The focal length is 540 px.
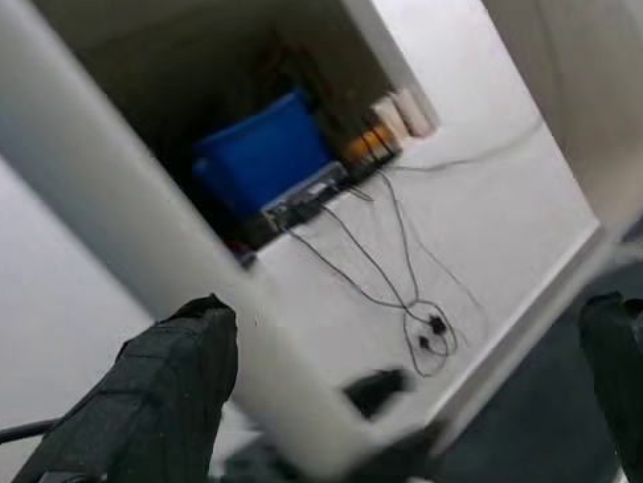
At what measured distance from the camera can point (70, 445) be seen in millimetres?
65

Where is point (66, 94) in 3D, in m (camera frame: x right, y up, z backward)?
(-0.093, 0.054, -0.206)

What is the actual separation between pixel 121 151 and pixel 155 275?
50 millimetres

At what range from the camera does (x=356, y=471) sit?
245mm

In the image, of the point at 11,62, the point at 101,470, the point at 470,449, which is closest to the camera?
the point at 101,470

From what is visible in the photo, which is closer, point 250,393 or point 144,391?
point 144,391

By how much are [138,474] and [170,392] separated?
0.51 inches

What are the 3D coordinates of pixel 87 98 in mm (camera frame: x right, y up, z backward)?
(-87, 53, -210)

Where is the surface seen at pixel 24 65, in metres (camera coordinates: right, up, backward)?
(-0.101, 0.060, -0.195)

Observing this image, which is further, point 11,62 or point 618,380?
point 11,62

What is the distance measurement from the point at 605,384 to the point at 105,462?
2.98 inches

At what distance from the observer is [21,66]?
0.639 ft

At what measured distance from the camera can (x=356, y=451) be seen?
0.811ft

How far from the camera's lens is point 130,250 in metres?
0.217

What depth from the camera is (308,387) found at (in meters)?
0.244

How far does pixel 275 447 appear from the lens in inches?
9.78

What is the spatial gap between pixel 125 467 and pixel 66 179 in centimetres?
16.8

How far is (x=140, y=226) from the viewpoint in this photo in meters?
0.216

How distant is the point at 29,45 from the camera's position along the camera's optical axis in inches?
7.53

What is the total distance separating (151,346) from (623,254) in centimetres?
57.1

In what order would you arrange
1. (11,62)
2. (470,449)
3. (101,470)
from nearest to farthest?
(101,470) → (11,62) → (470,449)

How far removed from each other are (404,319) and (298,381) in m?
1.401

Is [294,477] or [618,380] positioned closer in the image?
[618,380]
